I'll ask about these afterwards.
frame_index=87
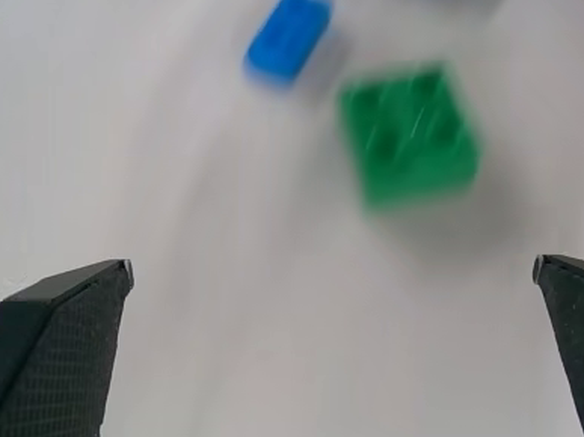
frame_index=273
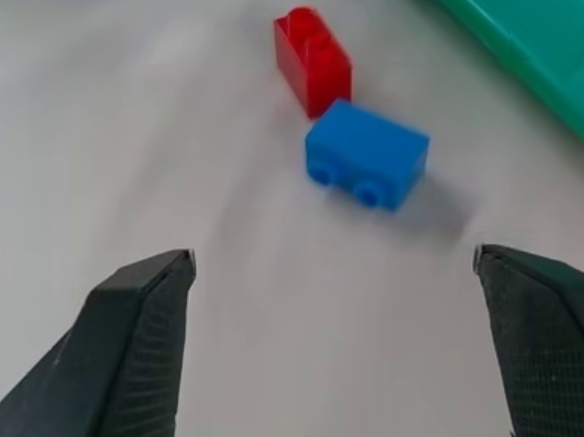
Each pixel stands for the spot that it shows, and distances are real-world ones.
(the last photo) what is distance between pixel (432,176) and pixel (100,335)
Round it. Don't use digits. fourteen centimetres
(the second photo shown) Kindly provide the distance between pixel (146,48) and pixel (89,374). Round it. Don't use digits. eighteen centimetres
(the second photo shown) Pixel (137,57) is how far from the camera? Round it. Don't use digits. twenty-two centimetres
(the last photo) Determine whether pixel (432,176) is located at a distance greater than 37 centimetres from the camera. no
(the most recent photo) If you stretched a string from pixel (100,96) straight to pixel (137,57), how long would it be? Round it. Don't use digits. two centimetres
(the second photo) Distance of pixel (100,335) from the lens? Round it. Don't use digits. seven centimetres
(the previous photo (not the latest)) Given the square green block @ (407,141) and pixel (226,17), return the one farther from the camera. pixel (226,17)
